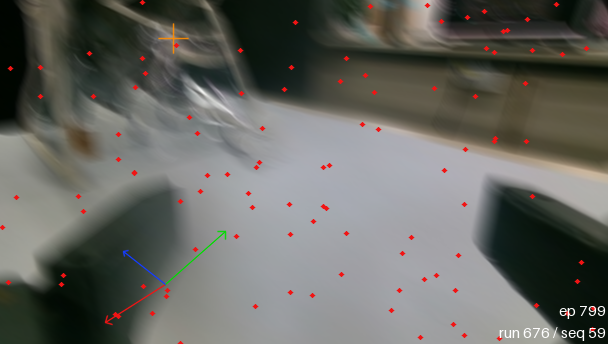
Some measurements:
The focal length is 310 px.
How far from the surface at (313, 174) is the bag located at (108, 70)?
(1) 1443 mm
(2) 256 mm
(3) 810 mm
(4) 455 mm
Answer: 2
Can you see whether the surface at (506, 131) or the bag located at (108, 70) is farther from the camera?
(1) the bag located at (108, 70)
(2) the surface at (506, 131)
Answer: 2
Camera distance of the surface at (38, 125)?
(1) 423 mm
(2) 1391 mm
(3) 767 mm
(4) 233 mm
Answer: 1
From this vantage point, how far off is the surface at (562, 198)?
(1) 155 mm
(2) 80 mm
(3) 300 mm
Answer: 3
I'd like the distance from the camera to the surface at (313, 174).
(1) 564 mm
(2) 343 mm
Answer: 2
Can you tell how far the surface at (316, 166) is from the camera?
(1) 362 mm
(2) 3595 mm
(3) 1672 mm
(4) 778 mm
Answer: 1
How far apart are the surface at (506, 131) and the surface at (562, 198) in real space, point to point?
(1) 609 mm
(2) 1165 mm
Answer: 2
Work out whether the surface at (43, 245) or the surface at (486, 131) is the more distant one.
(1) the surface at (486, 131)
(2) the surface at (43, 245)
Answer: 1
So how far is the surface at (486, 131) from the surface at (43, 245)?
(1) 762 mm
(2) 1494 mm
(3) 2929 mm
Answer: 2
